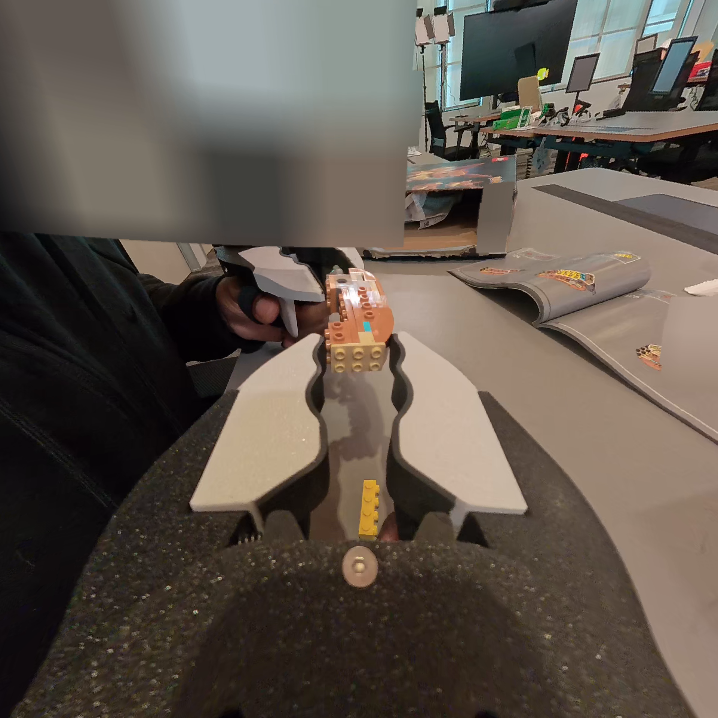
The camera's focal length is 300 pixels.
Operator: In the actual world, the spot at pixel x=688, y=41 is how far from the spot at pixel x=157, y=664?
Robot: 12.6 feet
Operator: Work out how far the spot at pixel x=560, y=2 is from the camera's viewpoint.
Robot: 13.4 feet
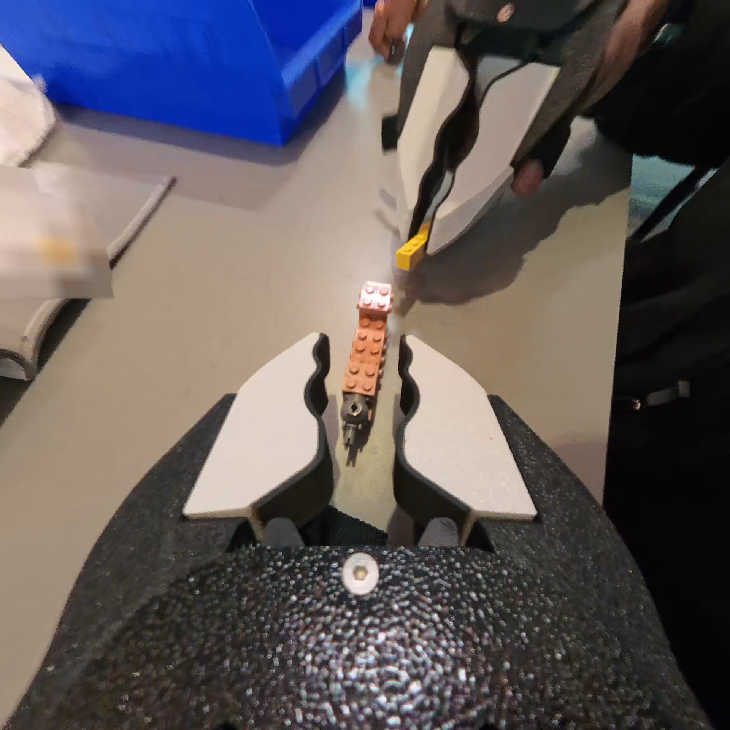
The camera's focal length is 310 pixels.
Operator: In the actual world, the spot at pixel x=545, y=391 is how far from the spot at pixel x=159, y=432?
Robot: 0.7 feet
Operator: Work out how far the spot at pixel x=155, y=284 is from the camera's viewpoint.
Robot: 0.7 feet
